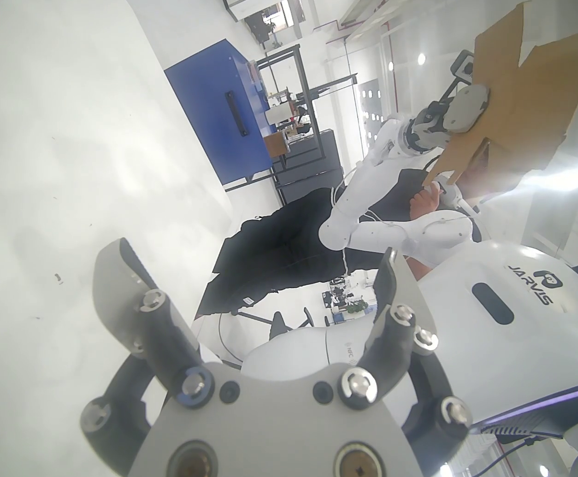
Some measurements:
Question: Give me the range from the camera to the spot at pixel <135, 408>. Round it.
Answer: Looks like 7 cm.

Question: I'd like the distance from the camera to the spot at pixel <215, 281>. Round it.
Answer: I'd say 105 cm.

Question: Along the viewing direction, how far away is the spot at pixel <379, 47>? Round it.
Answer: 561 cm from the camera.

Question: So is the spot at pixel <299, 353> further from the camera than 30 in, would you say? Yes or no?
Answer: no

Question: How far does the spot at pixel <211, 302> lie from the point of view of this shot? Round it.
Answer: It's about 107 cm away.

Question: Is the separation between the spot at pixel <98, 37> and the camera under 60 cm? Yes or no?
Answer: yes

